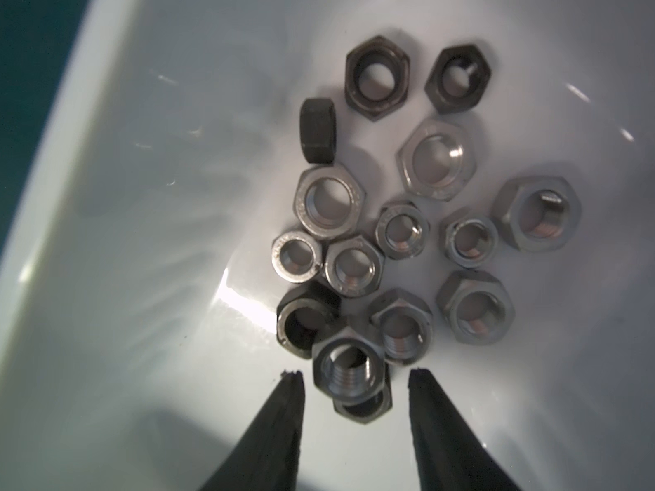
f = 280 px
Suppose the image is mirrored across its horizontal midline. Is the silver nut @ 536,212 then right or left of centre?
Right.

In the camera's image, would moving the dull black nut @ 316,119 straight to the left head it toward the silver nut @ 536,212?
No.

